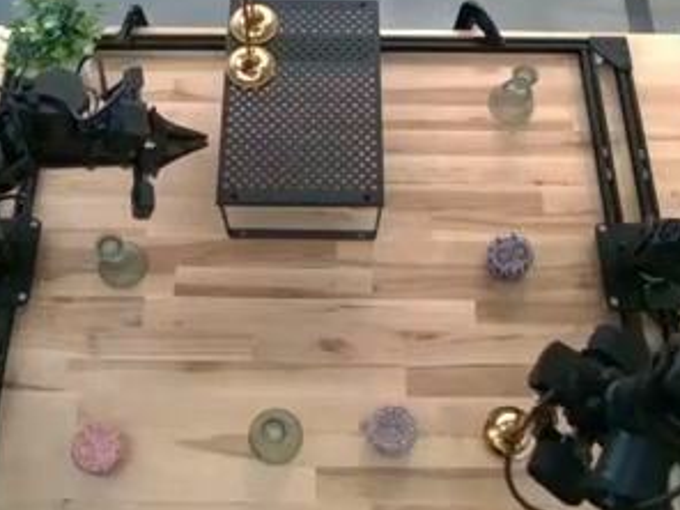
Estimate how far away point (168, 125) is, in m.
0.896
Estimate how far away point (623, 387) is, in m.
0.689
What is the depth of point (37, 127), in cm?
78.5
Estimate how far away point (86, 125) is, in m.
0.851
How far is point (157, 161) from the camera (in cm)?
86.4
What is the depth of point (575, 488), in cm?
71.2
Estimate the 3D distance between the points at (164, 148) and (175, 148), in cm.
1.7
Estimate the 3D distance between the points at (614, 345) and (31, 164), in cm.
65.8
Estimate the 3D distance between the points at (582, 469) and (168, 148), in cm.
56.6
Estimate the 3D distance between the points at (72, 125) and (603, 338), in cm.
61.6
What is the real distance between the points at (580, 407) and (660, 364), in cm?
12.9
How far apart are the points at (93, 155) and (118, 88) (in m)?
0.084
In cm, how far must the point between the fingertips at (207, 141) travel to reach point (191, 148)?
2.7
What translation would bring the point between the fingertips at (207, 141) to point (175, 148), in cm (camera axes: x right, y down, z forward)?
-3.5, 0.9, -3.0
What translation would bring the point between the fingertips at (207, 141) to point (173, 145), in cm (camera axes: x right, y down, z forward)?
-3.8, 0.6, -3.1
